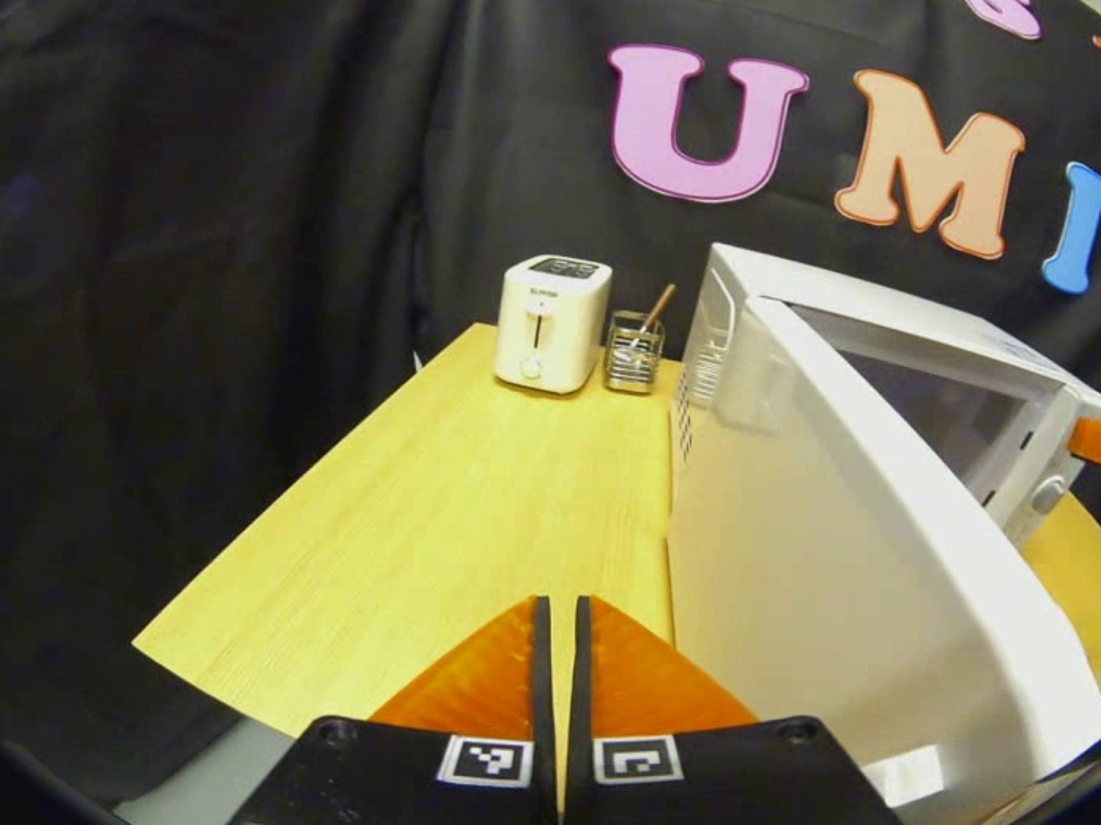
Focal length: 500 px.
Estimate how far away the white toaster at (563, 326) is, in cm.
63.1
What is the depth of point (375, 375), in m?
0.90
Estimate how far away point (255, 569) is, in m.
0.29
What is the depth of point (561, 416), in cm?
59.5
